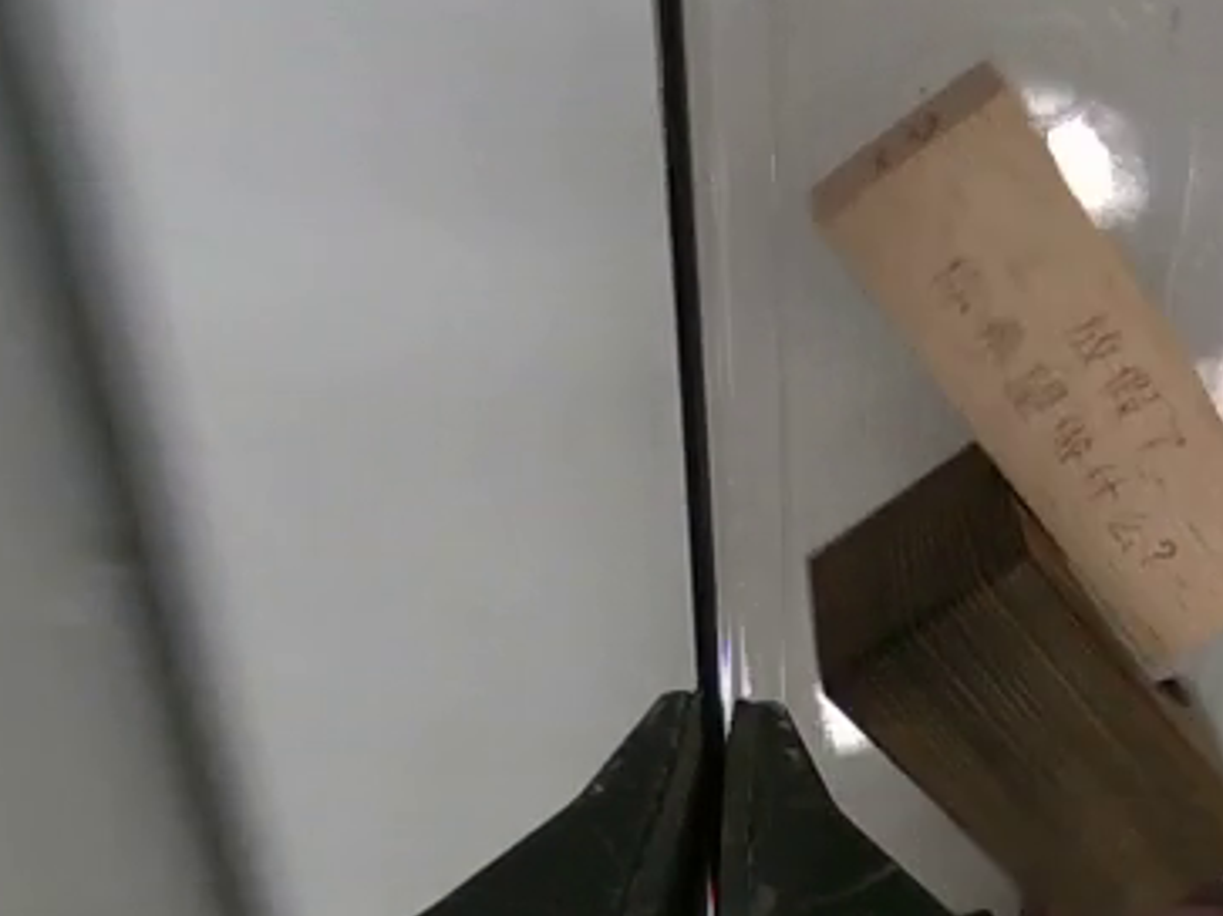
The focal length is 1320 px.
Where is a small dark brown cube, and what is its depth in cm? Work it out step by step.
Location: (971, 658)
Opposite edges: (928, 792), (1117, 640)
Size in the image = √((1117 - 928)² + (792 - 640)²) = 243 px
Physical size ≈ 3.1 cm
Depth = focal length · physical size / size in the image = 1320 · 3.1 / 243 = 16.8 cm
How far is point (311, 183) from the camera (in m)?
0.238
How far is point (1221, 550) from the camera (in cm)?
16.0
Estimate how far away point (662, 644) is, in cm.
24.9
